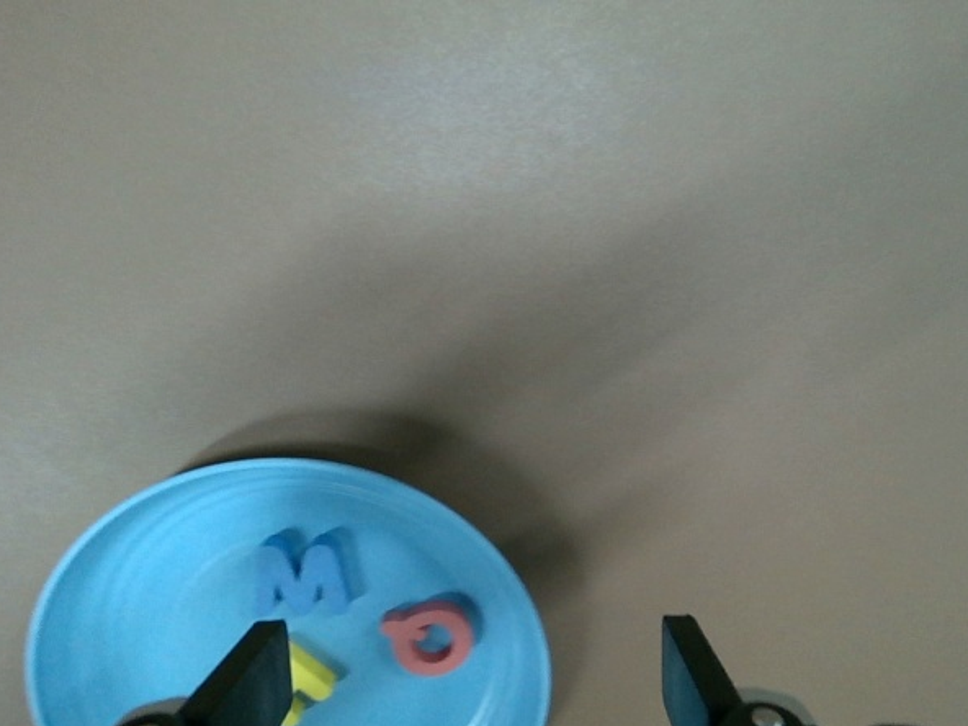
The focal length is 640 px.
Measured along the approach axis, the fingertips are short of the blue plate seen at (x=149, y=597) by 0.088 m.
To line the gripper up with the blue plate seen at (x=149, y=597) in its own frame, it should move 0.138 m left and 0.032 m down.
